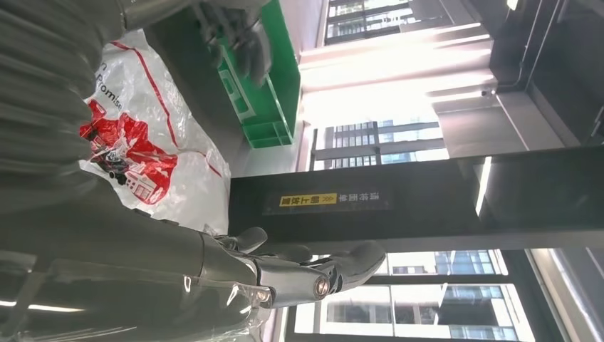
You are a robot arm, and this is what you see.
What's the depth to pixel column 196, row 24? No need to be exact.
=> 0.55 metres
